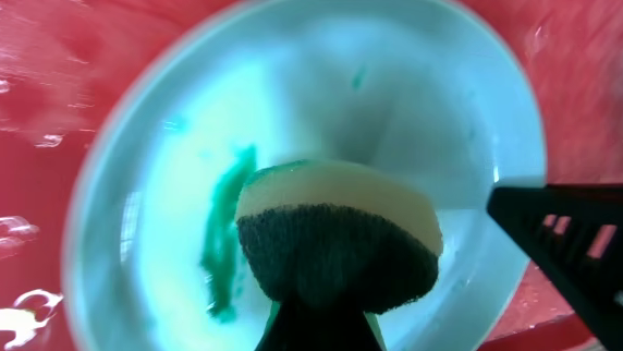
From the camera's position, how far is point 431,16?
0.432 feet

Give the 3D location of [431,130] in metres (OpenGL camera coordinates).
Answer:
(0.051, 0.019, -0.147)

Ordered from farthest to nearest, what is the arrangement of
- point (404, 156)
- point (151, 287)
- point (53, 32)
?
point (404, 156)
point (151, 287)
point (53, 32)

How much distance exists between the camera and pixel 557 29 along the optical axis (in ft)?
0.53

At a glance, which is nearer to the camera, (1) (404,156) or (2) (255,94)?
(2) (255,94)

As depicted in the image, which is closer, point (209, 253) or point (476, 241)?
point (209, 253)

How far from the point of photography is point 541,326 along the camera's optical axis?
0.752ft

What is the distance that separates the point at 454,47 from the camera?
5.49 inches

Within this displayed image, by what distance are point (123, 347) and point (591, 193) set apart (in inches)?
7.37

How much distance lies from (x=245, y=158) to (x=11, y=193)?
0.07 m

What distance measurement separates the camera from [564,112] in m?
0.18

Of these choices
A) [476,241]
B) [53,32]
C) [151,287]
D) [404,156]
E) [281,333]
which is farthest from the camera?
[476,241]

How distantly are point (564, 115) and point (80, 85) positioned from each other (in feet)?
0.69

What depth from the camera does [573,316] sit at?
237 mm

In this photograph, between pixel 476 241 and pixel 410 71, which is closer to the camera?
pixel 410 71

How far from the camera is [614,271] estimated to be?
0.448 ft

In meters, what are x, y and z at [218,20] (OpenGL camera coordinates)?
(-0.028, 0.047, -0.109)

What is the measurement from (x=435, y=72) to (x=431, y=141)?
0.093ft

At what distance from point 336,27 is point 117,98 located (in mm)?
73

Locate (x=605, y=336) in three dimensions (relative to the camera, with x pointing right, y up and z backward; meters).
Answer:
(0.112, -0.061, -0.130)

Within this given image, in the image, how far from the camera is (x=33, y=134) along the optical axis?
4.04 inches

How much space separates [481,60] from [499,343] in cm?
17.7

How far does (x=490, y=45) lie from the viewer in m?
0.15
